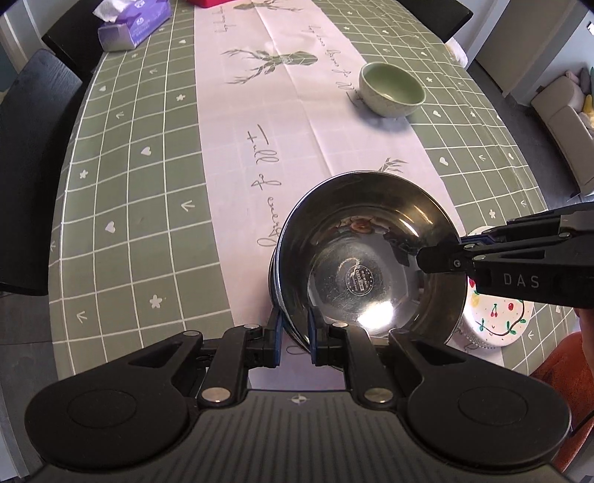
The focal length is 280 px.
Input: What's the camera's distance to the green ceramic bowl located at [392, 90]?
Output: I'd estimate 36.3 cm.
Input: Taking 13 cm as the threshold, is the green checked cloth located at [148, 186] beyond it from the camera?
Output: Yes
Input: What depth does the camera see the point at [382, 188] at?
Output: It's about 17.2 cm away.
Input: Given the point at [217, 269] and the point at [488, 60], return the one closer to the camera.
Output: The point at [217, 269] is nearer the lens.
